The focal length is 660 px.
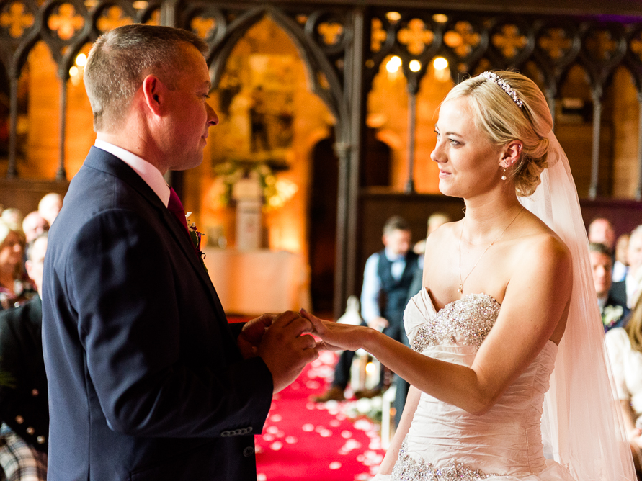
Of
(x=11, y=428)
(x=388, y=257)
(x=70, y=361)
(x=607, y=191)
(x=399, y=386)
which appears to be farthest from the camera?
(x=607, y=191)

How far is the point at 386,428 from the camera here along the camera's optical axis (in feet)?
16.2

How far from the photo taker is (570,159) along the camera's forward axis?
12009 millimetres

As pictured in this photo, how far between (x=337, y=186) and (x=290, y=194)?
1.14m

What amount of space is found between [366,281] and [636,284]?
2.32 m

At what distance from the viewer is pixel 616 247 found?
6934 millimetres

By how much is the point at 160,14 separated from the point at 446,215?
3801 mm

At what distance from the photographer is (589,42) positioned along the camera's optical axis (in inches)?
467

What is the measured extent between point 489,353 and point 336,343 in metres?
0.39

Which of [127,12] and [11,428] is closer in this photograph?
[11,428]

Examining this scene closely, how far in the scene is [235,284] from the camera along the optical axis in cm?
1084

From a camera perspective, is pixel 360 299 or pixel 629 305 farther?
pixel 360 299

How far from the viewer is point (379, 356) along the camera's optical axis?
1670mm

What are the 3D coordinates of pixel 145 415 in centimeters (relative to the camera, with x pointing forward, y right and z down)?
(127, -34, 34)

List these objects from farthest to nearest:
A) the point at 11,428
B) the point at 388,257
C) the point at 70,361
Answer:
the point at 388,257
the point at 11,428
the point at 70,361

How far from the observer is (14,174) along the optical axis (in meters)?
7.31

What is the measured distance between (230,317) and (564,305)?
9.02 meters

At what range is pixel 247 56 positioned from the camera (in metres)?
12.9

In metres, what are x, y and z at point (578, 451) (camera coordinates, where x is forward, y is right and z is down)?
(2.13, 0.83, 0.69)

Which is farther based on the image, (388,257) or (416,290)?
(388,257)

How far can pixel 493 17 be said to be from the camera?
726cm

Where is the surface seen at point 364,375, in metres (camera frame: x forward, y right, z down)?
(6.28, 0.41, 1.29)

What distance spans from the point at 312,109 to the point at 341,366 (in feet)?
26.1
